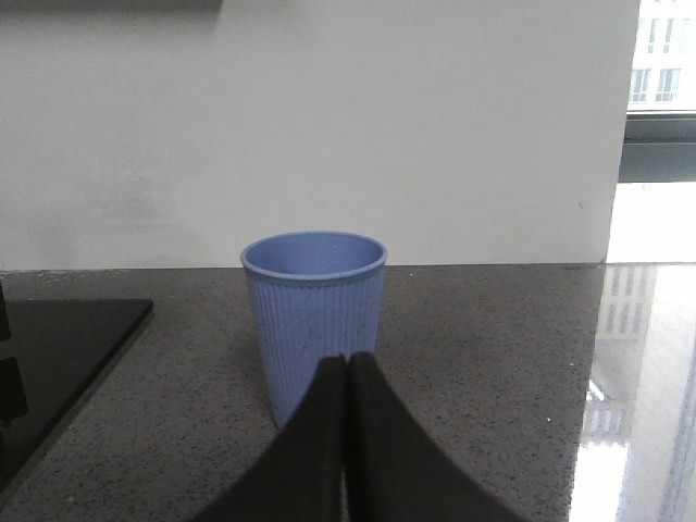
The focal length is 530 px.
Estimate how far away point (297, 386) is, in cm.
28.5
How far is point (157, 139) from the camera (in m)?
0.545
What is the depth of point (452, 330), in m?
0.439
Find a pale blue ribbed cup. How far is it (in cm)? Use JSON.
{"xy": [315, 283], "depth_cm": 25.8}
